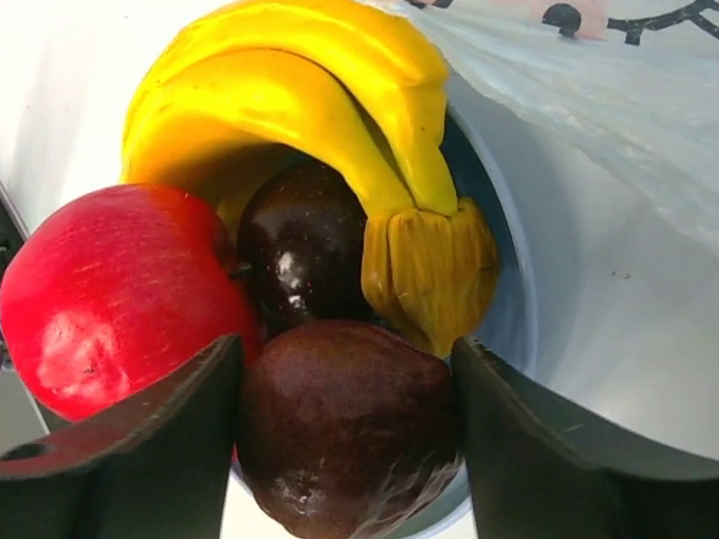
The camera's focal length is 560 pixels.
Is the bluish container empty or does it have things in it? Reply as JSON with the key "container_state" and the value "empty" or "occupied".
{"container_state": "occupied"}
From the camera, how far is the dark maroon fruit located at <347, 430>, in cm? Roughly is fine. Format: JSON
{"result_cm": 12}
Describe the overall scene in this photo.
A rounded bluish container holds glossy, artificial-looking fruit: yellow bananas, a large red fruit and dark maroon round fruit. Two dark gripper fingers reach in from the bottom of the view, with one of the dark maroon fruits between them. A thin, pale, translucent plastic sheet or bag lies at the upper right.
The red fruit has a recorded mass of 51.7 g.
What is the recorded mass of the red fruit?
The red fruit's recorded mass is 51.7 g.
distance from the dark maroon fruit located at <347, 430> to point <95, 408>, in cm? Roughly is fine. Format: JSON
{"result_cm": 7}
